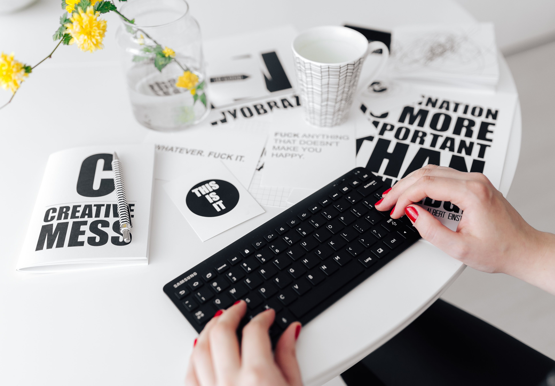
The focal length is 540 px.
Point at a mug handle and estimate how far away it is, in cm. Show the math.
Location: (379, 66)
Edge pixels: (362, 90), (382, 42)
Apparent span = √((382 - 362)² + (90 - 42)²) = 52 px
Real span ≈ 6.1 cm
Depth = focal length × real span / apparent span = 540 × 6.1 / 52 = 63.3 cm
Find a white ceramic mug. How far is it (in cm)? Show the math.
Location: (331, 71)
Edge pixels: (314, 124), (344, 26)
Apparent span = √((344 - 314)² + (124 - 26)²) = 102 px
Real span ≈ 11.4 cm
Depth = focal length × real span / apparent span = 540 × 11.4 / 102 = 60.4 cm
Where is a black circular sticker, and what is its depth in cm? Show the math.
Location: (212, 198)
Edge pixels: (185, 202), (238, 194)
Apparent span = √((238 - 185)² + (202 - 194)²) = 54 px
Real span ≈ 5.5 cm
Depth = focal length × real span / apparent span = 540 × 5.5 / 54 = 55.0 cm
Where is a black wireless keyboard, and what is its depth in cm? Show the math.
Location: (299, 256)
Edge pixels: (179, 309), (406, 216)
Apparent span = √((406 - 179)² + (309 - 216)²) = 245 px
Real span ≈ 22.2 cm
Depth = focal length × real span / apparent span = 540 × 22.2 / 245 = 48.9 cm
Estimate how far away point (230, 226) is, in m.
0.523
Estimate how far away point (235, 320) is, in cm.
43.4
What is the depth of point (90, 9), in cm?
49.6
